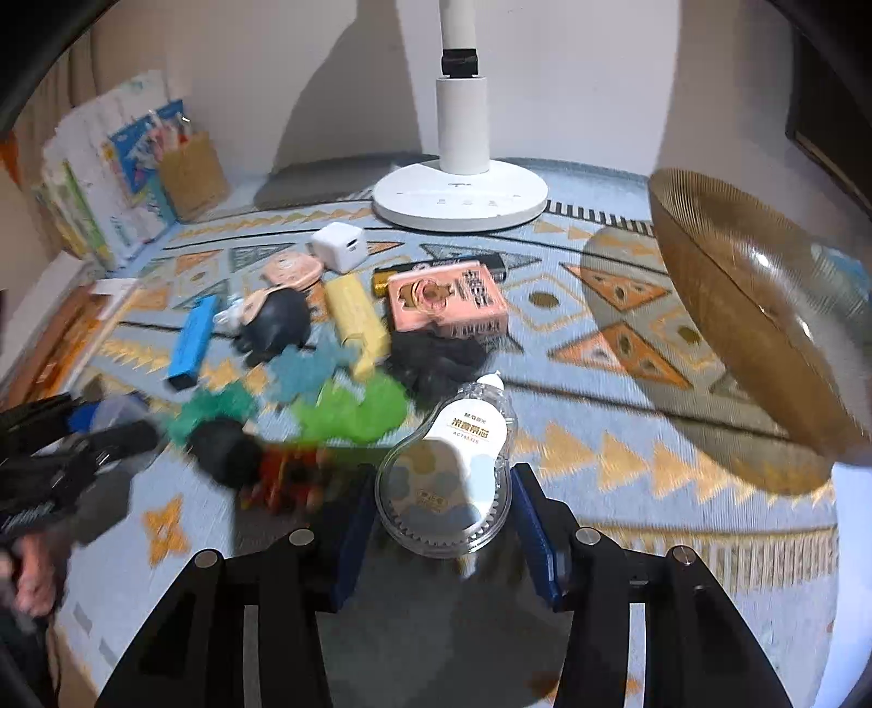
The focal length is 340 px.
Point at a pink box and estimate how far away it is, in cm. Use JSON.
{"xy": [458, 298], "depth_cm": 16.3}
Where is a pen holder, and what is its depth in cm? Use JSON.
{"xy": [192, 175], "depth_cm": 30.6}
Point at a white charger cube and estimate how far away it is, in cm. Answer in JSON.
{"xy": [340, 244], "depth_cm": 19.7}
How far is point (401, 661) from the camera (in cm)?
9.0
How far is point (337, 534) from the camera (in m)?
0.076
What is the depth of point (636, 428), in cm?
13.7
